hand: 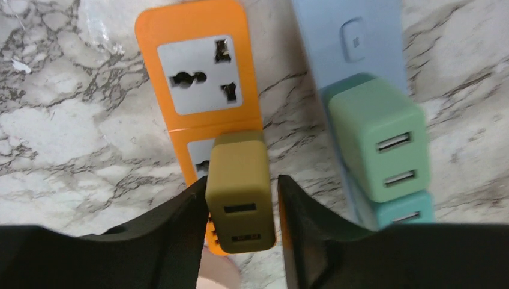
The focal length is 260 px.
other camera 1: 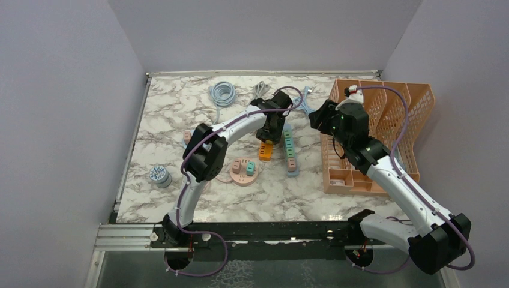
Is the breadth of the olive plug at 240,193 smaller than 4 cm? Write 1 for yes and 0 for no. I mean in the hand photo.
1

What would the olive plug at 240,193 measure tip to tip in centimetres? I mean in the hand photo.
I'd guess 5.7 cm.

